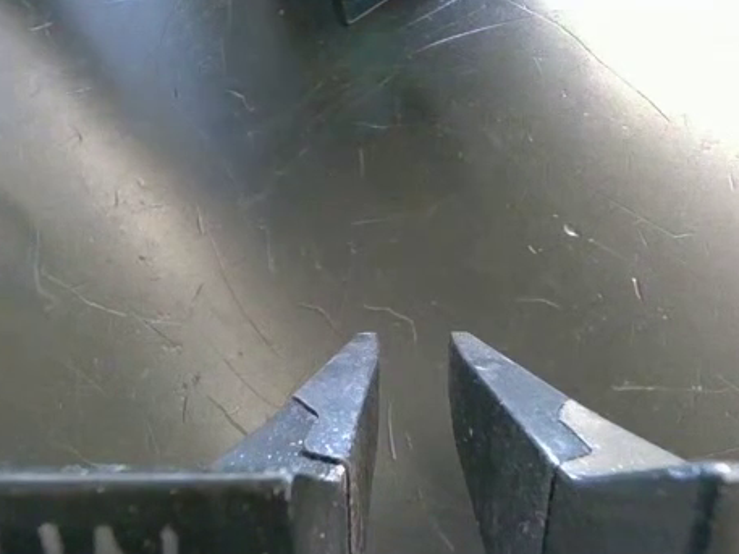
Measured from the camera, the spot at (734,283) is 19.6 centimetres away.
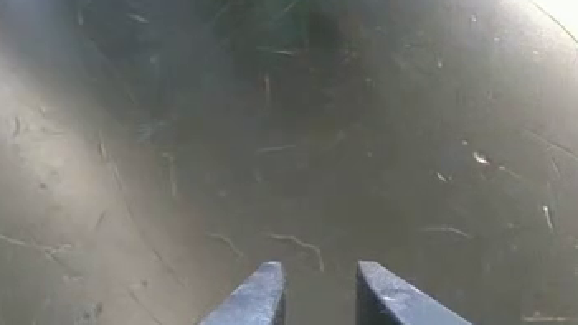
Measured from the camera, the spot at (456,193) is 21.0 centimetres away.
